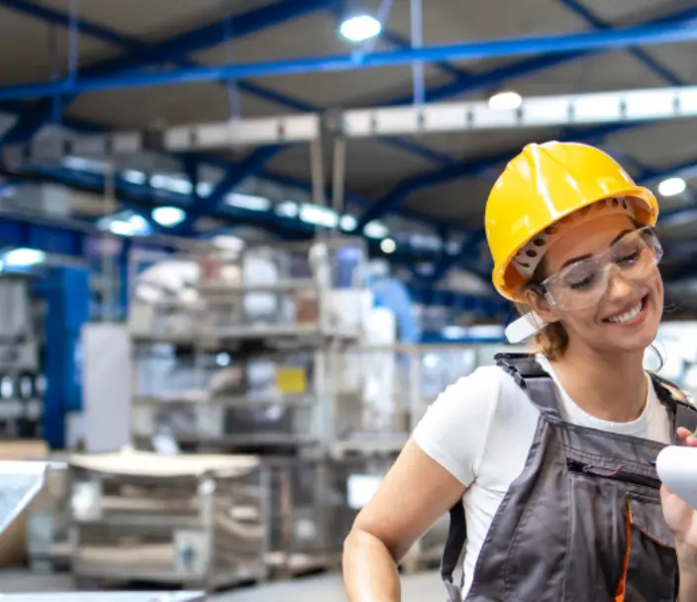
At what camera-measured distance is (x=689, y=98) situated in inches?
241

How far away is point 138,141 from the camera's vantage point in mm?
8031

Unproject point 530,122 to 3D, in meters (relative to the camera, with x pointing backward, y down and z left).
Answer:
(-6.43, -1.15, -1.17)

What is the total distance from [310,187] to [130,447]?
7857mm

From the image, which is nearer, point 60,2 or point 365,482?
point 365,482

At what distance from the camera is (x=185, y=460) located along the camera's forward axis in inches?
253

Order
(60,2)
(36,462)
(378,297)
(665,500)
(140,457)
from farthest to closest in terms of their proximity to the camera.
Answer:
(378,297) → (60,2) → (140,457) → (36,462) → (665,500)

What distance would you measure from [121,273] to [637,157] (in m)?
6.80

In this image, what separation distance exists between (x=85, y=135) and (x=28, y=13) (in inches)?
78.4

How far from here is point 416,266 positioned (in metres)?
18.3

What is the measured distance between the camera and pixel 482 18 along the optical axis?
8.73 meters

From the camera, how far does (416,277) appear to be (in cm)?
1825

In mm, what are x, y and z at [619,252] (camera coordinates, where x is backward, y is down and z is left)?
(-1433, -69, -388)

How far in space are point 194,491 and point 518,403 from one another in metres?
5.03

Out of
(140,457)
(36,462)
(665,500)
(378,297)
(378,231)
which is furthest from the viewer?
(378,231)

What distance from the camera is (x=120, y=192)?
1162 cm

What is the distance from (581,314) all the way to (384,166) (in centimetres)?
1249

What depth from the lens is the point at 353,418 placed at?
7.27 meters

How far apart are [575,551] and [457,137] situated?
11.5m

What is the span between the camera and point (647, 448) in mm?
1418

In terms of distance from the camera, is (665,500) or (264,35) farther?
(264,35)

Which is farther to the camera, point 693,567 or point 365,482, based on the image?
point 365,482

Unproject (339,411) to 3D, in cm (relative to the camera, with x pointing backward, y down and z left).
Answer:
(-711, 78, 7)
